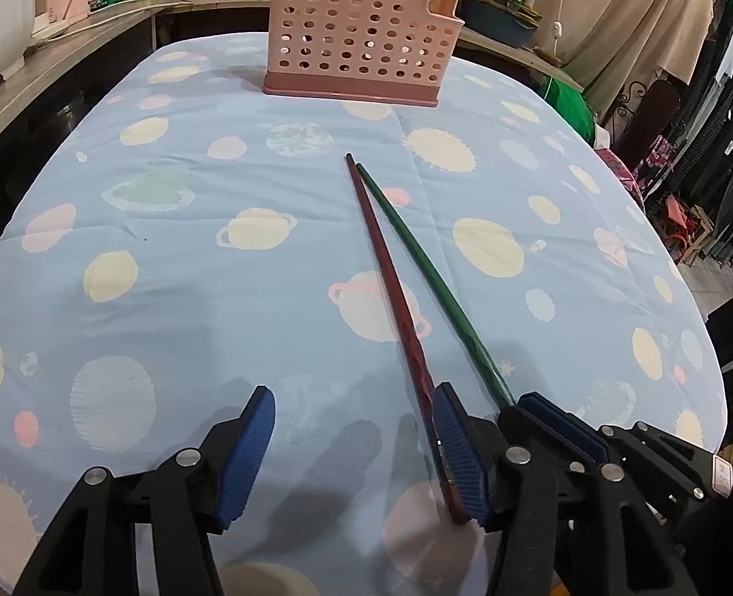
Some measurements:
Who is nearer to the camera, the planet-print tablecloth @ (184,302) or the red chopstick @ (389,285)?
The planet-print tablecloth
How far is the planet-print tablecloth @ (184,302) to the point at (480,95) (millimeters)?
440 millimeters
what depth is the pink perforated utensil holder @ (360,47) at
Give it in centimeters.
25.1 centimeters
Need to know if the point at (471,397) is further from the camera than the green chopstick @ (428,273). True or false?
False
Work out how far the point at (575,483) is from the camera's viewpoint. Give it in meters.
0.069 meters
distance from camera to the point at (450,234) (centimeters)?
21.3 centimeters
